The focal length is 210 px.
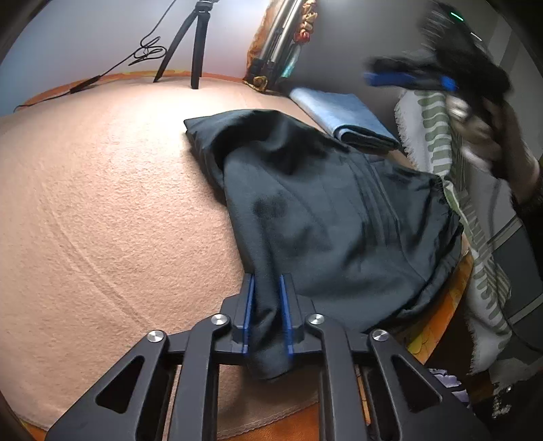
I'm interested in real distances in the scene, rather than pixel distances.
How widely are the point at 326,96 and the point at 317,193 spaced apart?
448mm

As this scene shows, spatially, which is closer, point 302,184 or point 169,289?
point 169,289

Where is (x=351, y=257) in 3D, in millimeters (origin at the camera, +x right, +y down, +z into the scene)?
(68, 26, 157)

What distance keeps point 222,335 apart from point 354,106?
614 millimetres

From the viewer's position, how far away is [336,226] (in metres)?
0.17

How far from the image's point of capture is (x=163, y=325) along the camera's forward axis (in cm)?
9.8

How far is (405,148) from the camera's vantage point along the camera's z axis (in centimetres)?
59.5

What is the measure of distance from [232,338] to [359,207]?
174 millimetres

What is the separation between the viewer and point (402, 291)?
0.491 ft

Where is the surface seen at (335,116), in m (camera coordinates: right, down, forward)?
(0.139, -0.222, 0.369)

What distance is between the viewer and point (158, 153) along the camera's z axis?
0.18 m

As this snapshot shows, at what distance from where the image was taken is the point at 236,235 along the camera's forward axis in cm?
13.9

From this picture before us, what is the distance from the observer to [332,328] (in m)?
0.07

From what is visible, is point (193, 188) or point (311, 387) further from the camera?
point (193, 188)

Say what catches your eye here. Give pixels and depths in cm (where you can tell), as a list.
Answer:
- green-striped white cloth (437, 135)
- folded blue cloth (343, 118): 37.3 cm
- tripod (199, 45)
- peach blanket (101, 203): 12.5 cm

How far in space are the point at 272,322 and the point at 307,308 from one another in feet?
0.10

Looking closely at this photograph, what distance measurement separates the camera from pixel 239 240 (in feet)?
0.45
